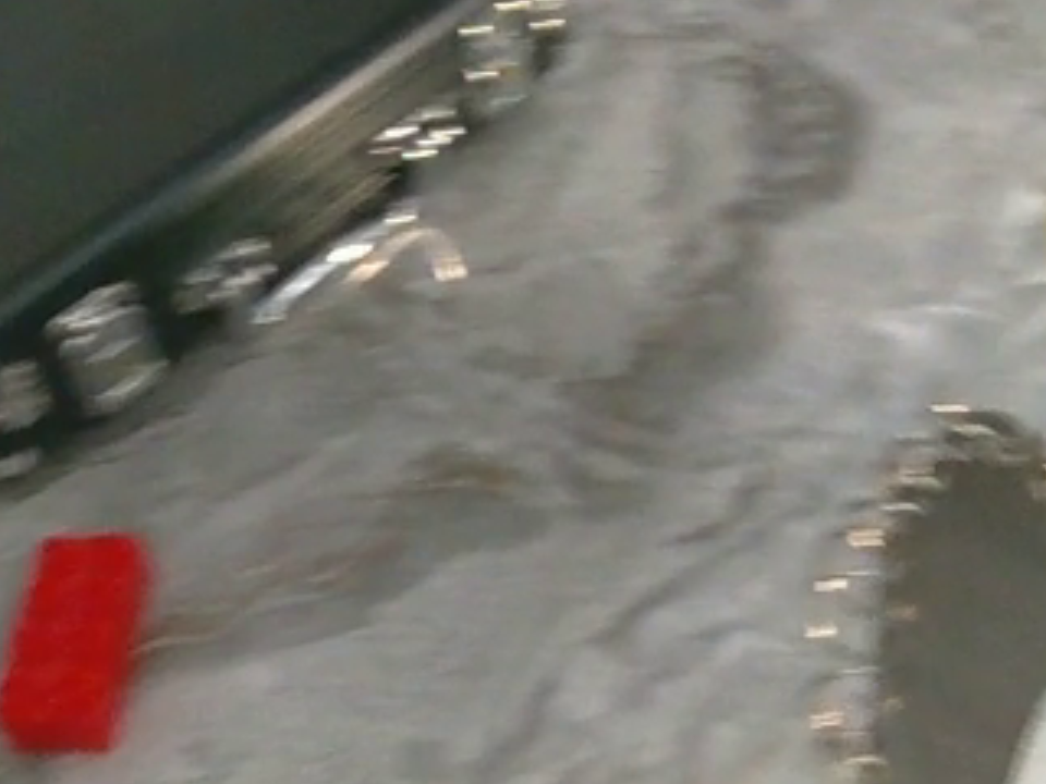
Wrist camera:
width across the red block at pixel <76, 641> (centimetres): 4
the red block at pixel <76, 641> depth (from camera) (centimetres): 36
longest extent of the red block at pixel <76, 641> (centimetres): 7
